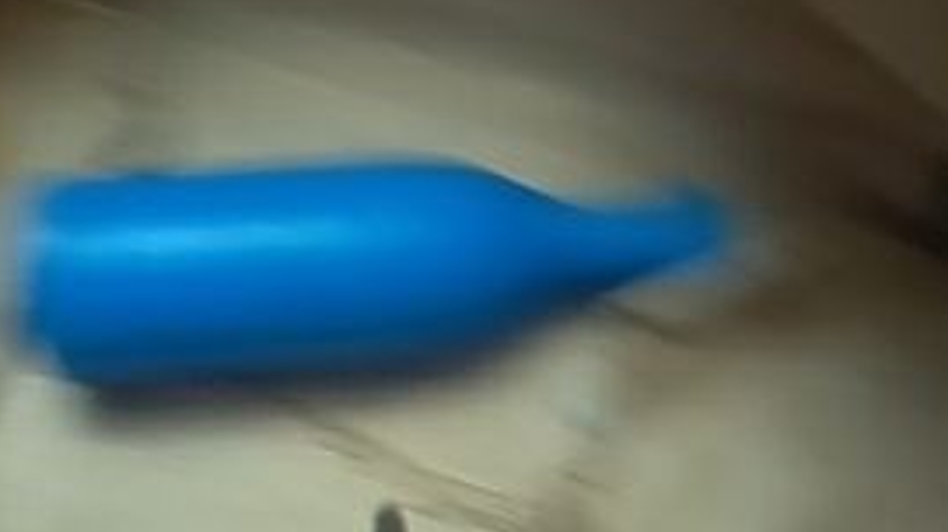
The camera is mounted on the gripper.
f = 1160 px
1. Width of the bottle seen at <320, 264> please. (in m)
Something like 0.032 m.
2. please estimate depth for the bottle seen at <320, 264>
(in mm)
Depth: 170 mm.
